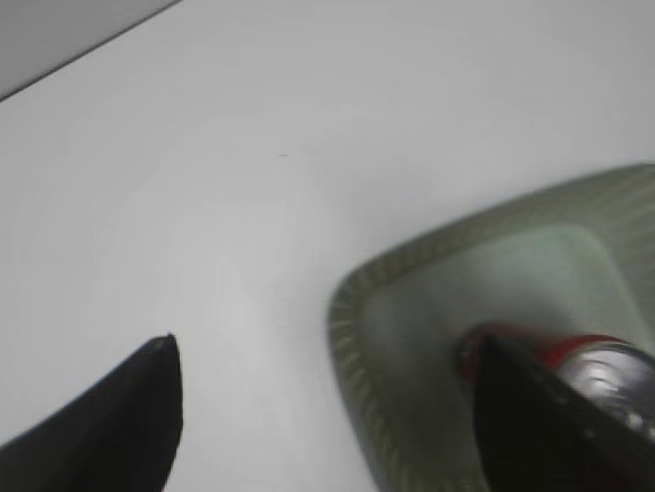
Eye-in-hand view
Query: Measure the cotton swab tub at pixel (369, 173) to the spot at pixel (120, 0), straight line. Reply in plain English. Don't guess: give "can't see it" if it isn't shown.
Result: can't see it
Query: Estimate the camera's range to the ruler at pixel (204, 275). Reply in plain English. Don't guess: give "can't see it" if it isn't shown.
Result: can't see it
